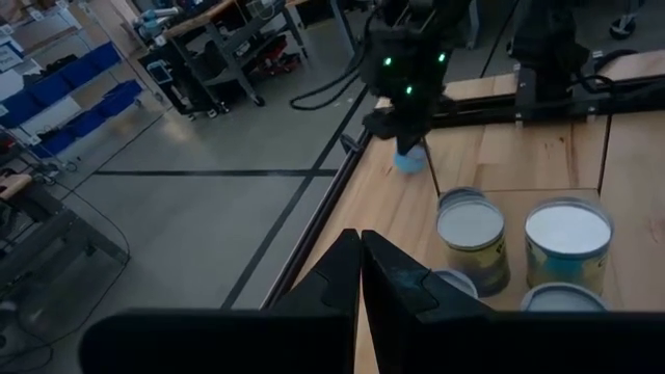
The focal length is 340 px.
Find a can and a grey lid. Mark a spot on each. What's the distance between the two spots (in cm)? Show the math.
Can: at (568, 228), depth ≈ 30.5 cm
Grey lid: at (458, 276), depth ≈ 32.6 cm
Difference across the image ≈ 10.6 cm
Depth difference = 32.6 − 30.5 = 2.1 cm
Straight-line distance = √(difference across the image² + depth difference²) = √(10.6² + 2.1²) = 10.8 cm
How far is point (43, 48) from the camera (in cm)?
446.4
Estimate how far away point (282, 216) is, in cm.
230.4
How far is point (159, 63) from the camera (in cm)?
410.1
